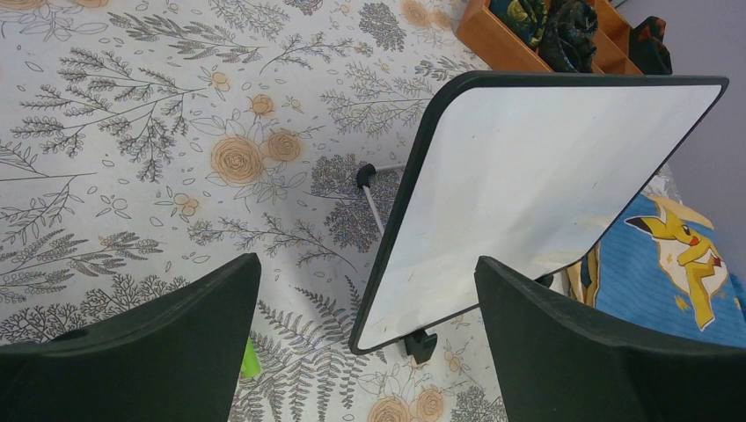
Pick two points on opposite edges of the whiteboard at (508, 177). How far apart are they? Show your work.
True span: about 22.5 cm
Edges: (359, 353), (595, 75)
Span in pixels = sqrt((595 - 359)^2 + (353 - 75)^2) = 365 px
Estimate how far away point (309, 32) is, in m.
0.36
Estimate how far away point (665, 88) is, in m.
0.24
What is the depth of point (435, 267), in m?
0.24
